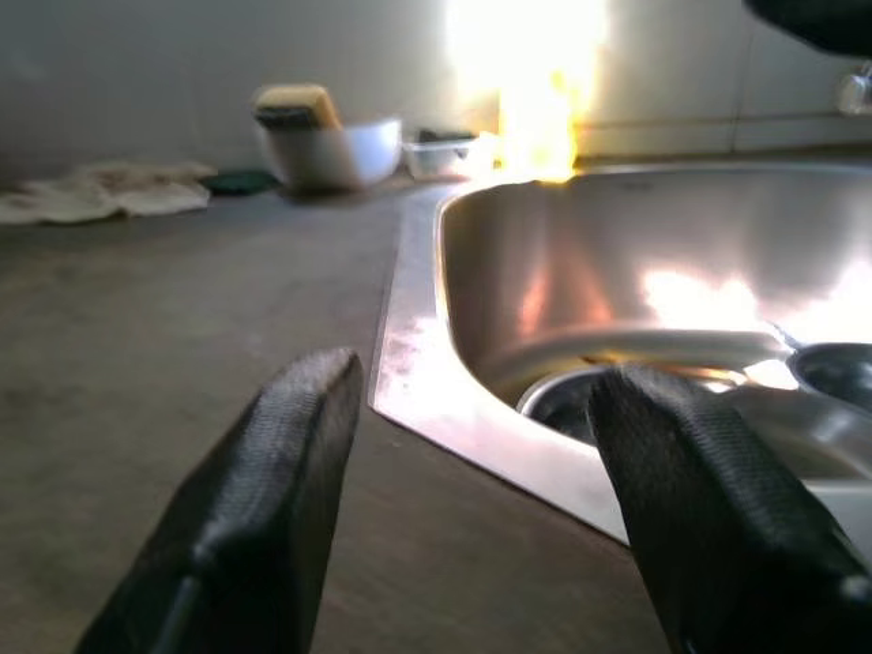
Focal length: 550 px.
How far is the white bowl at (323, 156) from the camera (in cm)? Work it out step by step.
Physical span ~ 12.5 cm
Endpoints: (266, 159), (399, 153)
Apparent span = sqrt((399 - 266)**2 + (159 - 153)**2) = 133 px
Depth = focal length * physical span / apparent span = 550 * 12.5 / 133 = 51.7 cm
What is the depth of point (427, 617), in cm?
11.0
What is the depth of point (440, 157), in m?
0.538
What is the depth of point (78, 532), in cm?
13.8
